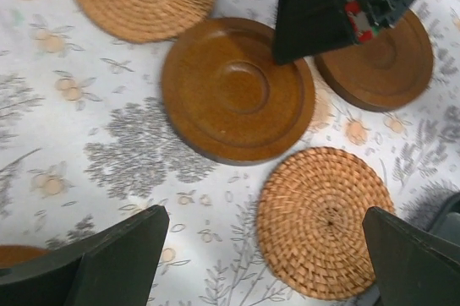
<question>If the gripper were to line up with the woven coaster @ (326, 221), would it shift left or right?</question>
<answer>Right.</answer>
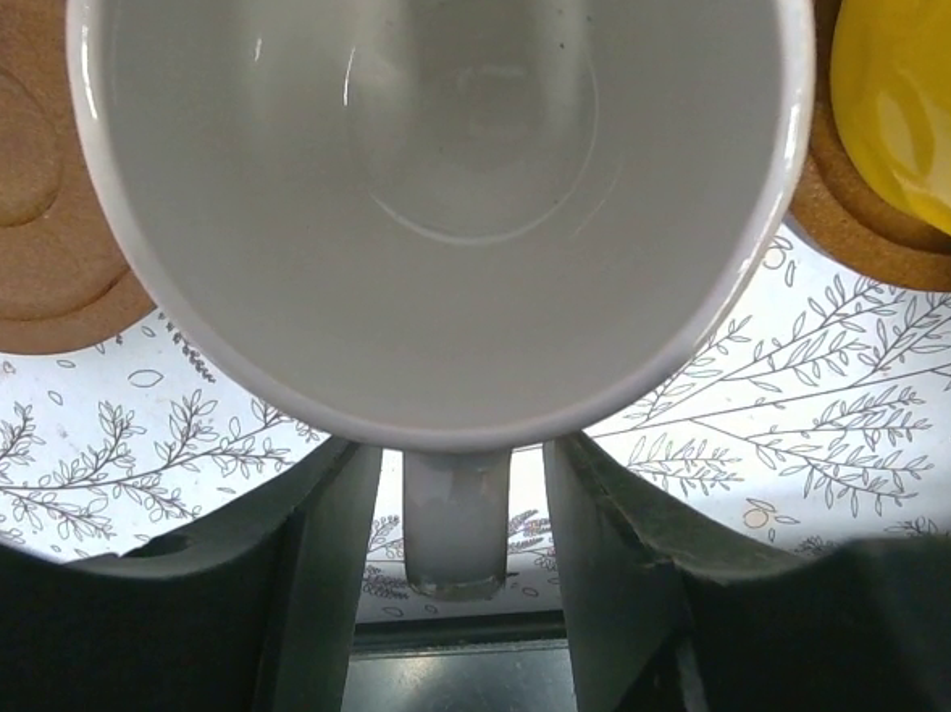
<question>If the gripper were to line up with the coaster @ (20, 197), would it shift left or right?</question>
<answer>Left.</answer>
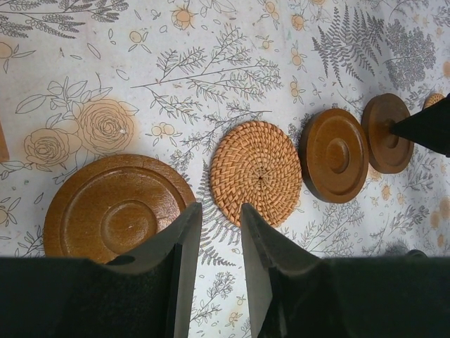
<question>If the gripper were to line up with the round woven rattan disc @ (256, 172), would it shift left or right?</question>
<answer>Right.</answer>
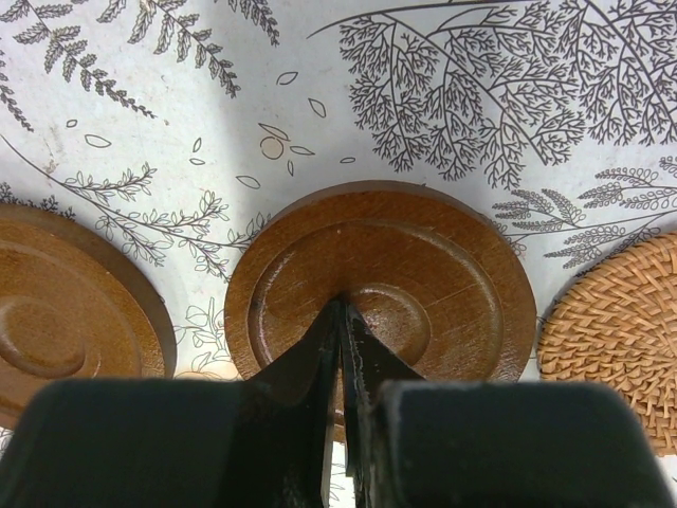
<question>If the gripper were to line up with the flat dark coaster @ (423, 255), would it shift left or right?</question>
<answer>Right.</answer>
